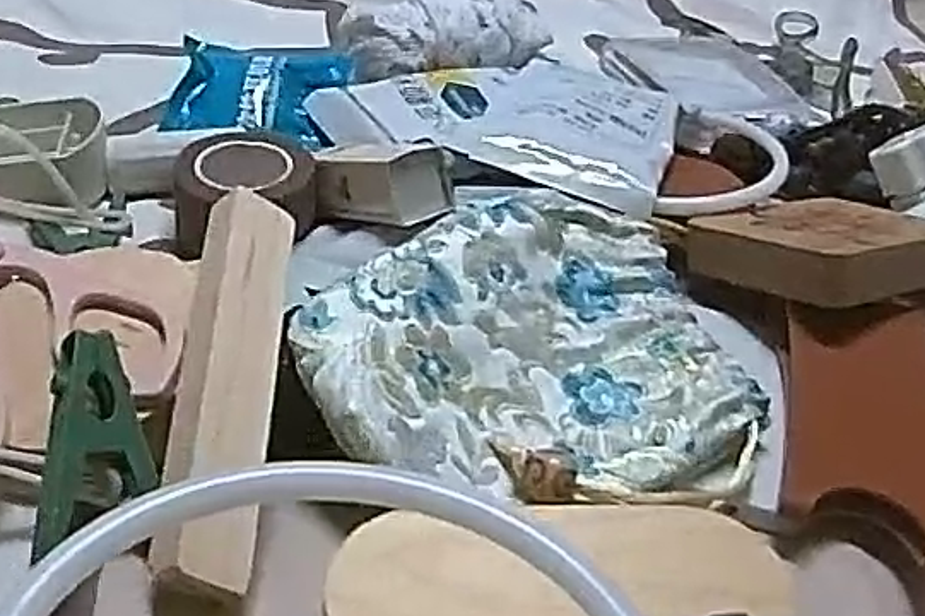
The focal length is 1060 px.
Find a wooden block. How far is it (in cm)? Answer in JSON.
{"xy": [223, 404], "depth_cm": 21.4}
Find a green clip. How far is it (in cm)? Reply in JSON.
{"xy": [89, 404], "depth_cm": 21.3}
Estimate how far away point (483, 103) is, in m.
0.353
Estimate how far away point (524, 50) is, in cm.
38.6
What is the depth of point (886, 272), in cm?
25.5
